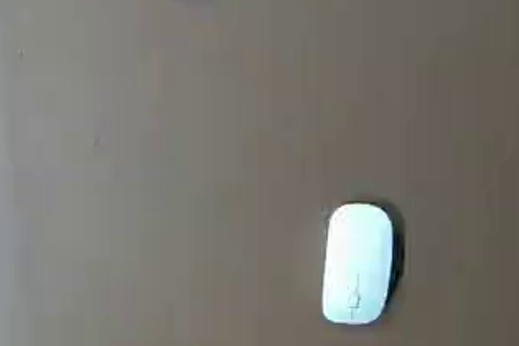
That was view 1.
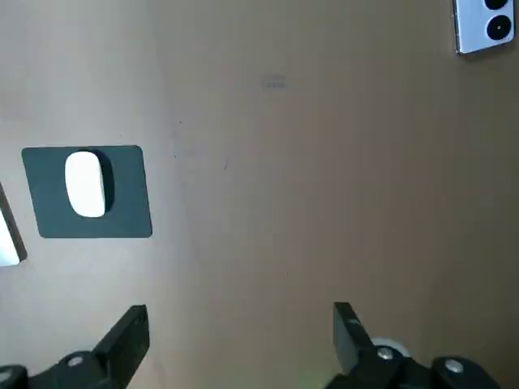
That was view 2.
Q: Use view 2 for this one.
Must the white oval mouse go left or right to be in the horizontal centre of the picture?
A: Right
